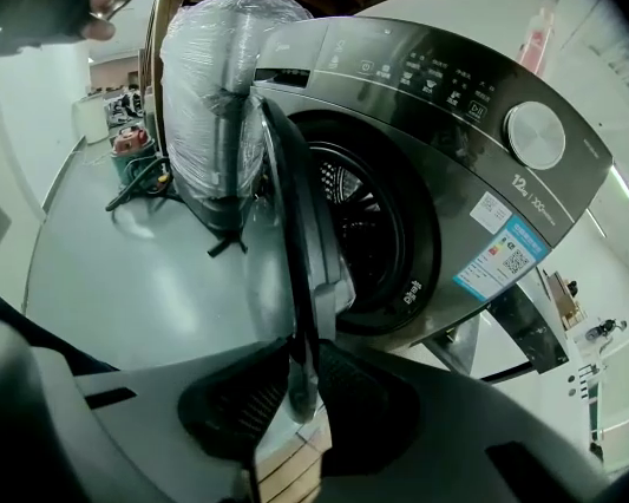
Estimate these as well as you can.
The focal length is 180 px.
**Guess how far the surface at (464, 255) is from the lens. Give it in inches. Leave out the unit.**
7.5

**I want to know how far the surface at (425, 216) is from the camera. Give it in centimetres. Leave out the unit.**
21.0

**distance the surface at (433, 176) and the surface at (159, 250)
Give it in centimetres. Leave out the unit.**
110.7

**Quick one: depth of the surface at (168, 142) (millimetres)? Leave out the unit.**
743

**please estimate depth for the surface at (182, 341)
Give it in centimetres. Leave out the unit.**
55.4

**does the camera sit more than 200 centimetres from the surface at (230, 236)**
no

